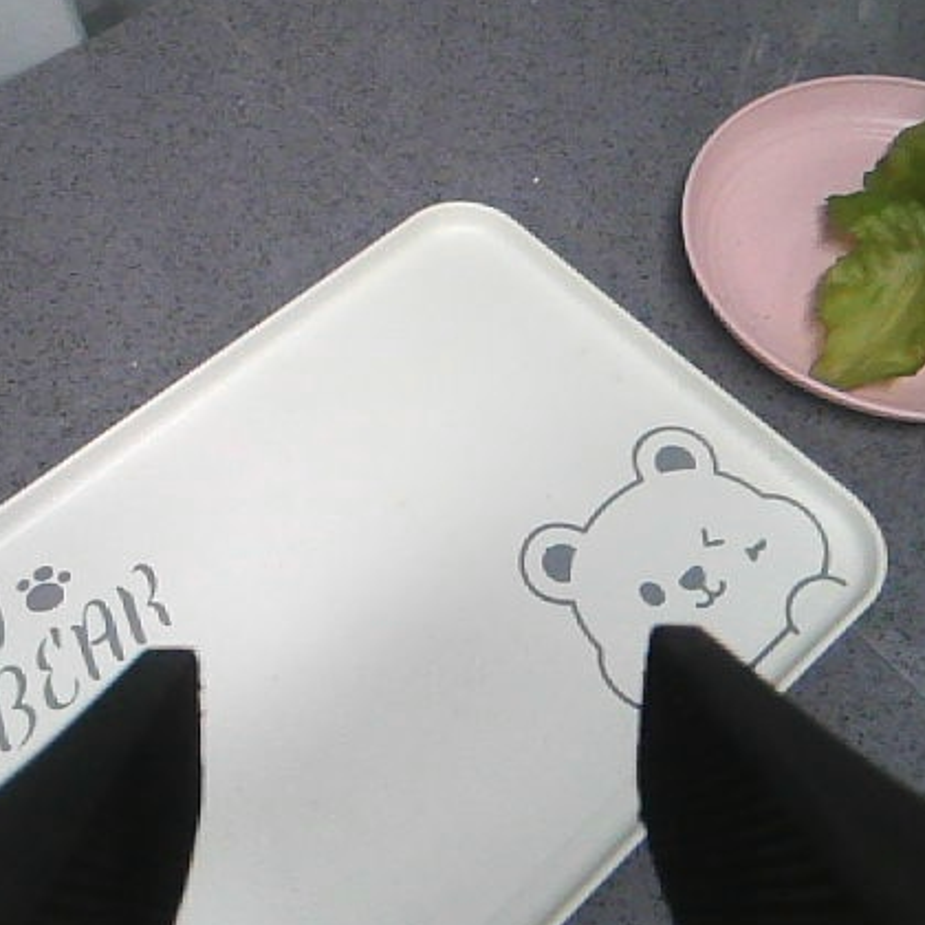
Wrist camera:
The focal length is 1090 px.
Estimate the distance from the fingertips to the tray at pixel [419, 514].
About 0.328 m straight-line.
